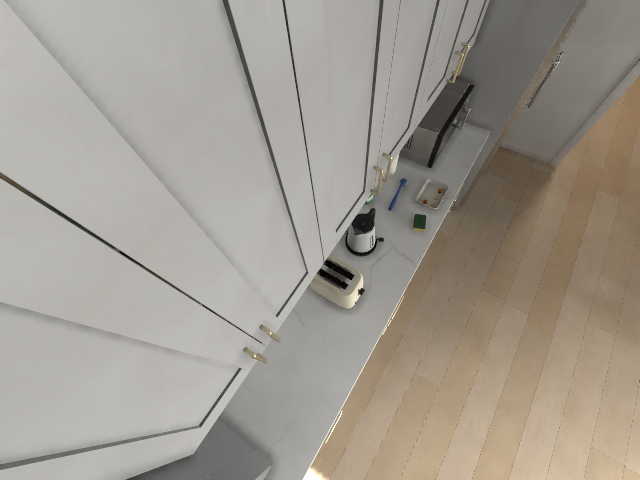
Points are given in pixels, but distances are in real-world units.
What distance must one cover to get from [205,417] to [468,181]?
2.474 metres

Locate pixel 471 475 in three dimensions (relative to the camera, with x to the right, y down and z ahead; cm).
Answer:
(97.9, 152.2, 193.0)

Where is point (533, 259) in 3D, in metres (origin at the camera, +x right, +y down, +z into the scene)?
(1.837, 0.168, 2.569)

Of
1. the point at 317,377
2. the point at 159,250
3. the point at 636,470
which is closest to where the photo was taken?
the point at 159,250

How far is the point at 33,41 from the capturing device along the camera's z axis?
21.0 centimetres

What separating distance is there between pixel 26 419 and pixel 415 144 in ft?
6.290

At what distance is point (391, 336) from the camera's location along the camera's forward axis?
236.3 cm

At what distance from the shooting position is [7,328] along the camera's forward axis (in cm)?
29.1

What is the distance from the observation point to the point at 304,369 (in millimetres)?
1428

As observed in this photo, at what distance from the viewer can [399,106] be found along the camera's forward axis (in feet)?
3.478

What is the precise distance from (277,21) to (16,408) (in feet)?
1.838

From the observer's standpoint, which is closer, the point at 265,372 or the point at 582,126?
the point at 265,372

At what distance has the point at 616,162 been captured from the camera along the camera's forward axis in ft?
9.741

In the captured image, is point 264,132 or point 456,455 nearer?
point 264,132

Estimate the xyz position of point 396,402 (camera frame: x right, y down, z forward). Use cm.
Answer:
(55.1, 117.1, 215.0)

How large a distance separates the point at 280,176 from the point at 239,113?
0.169 m

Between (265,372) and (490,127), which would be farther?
(490,127)

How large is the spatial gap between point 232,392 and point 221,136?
0.809 meters

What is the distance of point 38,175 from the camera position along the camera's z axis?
24.8 cm

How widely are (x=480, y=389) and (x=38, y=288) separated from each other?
2.561m

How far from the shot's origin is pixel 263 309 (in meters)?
0.822

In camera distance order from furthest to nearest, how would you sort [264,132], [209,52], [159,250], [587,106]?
[587,106]
[264,132]
[159,250]
[209,52]

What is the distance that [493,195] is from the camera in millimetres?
2897
